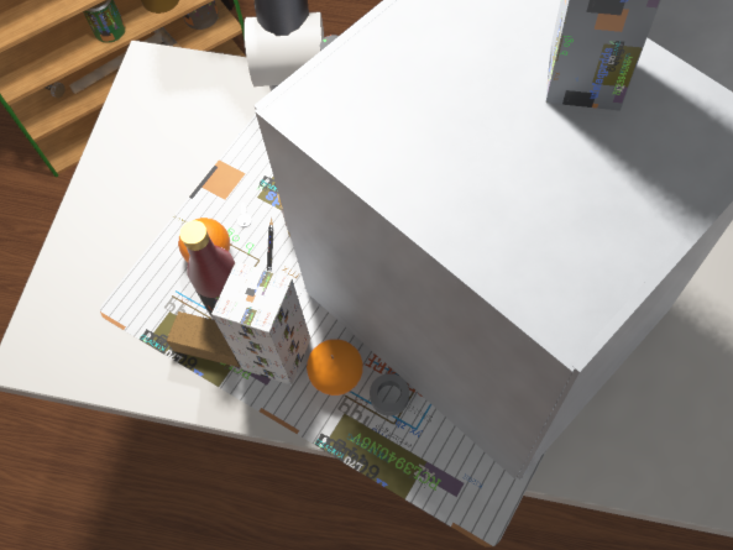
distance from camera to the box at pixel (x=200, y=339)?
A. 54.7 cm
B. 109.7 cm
B
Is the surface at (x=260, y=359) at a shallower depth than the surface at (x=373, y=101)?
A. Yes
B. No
B
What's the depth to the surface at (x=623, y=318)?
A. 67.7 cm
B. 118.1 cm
A
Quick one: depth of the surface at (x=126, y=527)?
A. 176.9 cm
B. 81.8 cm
A
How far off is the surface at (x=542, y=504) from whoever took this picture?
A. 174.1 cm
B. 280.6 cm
A
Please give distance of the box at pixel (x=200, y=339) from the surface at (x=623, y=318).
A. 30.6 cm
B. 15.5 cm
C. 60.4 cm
C
